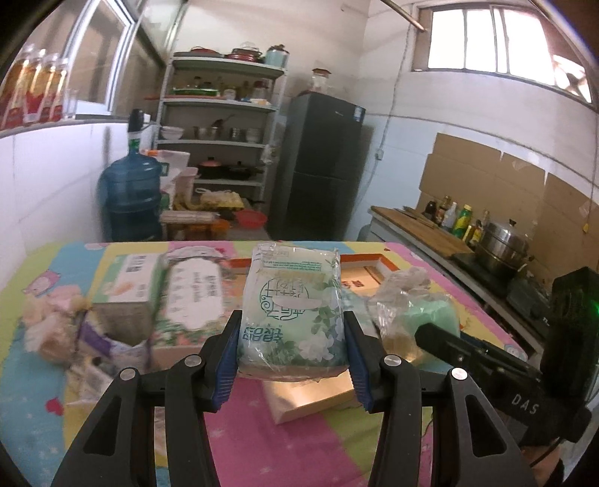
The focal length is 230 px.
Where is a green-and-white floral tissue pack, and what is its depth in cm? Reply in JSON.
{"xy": [292, 337], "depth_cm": 9.8}
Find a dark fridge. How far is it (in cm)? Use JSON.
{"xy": [319, 171], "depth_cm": 189.3}
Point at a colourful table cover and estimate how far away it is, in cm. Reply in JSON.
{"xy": [327, 448], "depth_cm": 14.5}
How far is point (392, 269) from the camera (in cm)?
41.2
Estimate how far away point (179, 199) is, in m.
1.241
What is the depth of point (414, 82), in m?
1.326
